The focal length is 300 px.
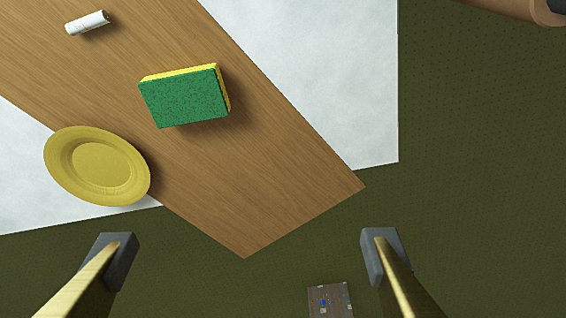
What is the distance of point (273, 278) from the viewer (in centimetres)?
200.1

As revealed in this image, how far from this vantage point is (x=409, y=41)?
1.156 meters

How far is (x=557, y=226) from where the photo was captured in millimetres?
1765

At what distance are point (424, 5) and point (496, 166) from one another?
0.912m

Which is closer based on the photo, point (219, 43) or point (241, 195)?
point (219, 43)

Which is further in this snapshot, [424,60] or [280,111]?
[424,60]

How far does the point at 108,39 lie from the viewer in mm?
371

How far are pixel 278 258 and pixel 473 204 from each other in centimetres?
115.5

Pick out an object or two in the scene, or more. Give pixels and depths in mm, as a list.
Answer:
- sponge (186, 95): 385 mm
- battery (87, 22): 347 mm
- plate (96, 166): 474 mm

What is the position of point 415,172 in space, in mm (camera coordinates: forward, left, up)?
(1518, -663, -69)

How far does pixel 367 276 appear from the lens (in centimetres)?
200.4

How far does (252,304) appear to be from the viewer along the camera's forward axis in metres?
2.170

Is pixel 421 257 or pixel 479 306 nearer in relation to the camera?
pixel 421 257

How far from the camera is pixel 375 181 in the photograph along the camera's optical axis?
60.84 inches

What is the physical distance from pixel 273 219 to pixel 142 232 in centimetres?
144.4

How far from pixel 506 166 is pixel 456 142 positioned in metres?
0.329

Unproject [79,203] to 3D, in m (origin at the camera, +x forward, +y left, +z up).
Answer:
(0.526, 0.354, -0.078)

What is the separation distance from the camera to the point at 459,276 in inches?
79.68
